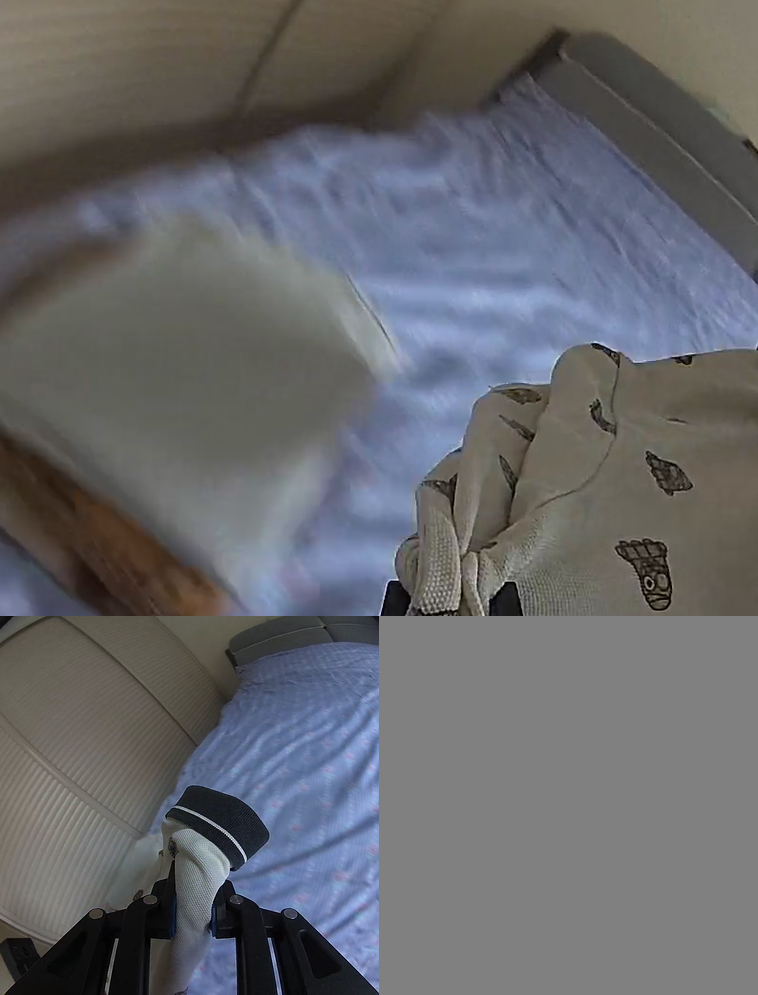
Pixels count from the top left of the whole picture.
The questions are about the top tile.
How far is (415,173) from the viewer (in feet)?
2.652

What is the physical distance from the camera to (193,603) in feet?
0.740

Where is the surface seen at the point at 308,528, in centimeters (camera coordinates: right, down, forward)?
(-4.3, 12.7, 32.5)

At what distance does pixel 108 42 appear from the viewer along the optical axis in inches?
36.14

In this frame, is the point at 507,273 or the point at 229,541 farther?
the point at 507,273

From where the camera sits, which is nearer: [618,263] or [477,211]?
[477,211]

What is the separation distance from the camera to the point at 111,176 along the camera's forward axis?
1200mm

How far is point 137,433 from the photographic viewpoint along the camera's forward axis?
9.02 inches

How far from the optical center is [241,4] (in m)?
1.151

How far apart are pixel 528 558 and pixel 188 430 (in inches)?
6.45

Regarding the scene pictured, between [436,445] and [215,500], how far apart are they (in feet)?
0.730

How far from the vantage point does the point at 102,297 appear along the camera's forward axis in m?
0.269

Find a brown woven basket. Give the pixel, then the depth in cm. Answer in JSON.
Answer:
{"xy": [77, 548], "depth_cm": 22.6}

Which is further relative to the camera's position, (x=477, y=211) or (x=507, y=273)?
(x=477, y=211)

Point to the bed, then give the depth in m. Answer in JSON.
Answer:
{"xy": [552, 261], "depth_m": 0.831}

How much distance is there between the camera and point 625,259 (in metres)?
1.105

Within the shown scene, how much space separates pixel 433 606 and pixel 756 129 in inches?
86.11

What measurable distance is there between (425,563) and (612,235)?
3.943 feet

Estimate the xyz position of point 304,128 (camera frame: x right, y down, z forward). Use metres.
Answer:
(-0.253, -0.601, 1.875)

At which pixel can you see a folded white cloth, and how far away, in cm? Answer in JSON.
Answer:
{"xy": [171, 393], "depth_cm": 24.9}
